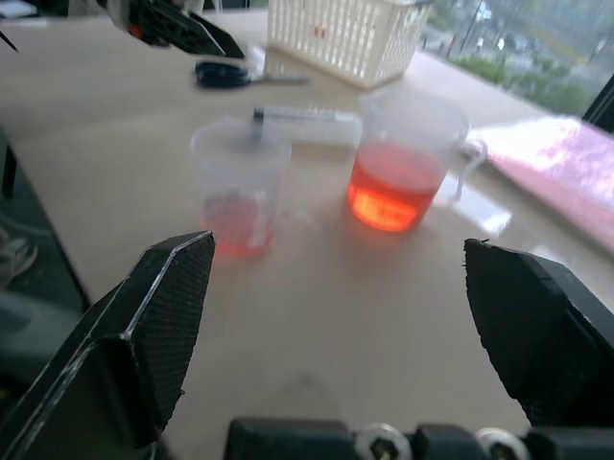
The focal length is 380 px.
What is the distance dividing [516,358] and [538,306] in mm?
13

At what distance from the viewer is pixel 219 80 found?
506 mm

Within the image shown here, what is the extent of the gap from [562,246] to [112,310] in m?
0.41

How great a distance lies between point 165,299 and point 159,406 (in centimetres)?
1.9

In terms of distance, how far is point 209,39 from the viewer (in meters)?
0.33

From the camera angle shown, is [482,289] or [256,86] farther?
[256,86]

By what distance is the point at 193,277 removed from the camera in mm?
85

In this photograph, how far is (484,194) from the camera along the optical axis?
0.40 meters

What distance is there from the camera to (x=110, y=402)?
0.201 feet

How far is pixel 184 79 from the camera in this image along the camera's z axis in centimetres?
51.1

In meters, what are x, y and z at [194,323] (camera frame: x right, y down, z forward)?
(-0.023, 0.022, 0.086)

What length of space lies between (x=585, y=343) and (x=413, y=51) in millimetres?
658

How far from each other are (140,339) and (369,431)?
39 millimetres

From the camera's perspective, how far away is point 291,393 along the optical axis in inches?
8.44

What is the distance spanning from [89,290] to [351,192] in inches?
8.90

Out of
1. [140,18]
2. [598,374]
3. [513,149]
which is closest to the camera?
[598,374]

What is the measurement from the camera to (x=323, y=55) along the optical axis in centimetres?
57.8

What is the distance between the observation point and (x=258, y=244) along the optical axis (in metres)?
0.30

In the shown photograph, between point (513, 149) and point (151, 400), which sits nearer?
point (151, 400)

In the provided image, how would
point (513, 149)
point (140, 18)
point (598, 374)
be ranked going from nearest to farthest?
point (598, 374) < point (140, 18) < point (513, 149)

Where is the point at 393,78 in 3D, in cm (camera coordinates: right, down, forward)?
(16.3, -24.8, 62.9)

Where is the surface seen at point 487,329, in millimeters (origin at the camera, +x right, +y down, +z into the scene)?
(45, 24, 88)

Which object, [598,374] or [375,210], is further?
[375,210]
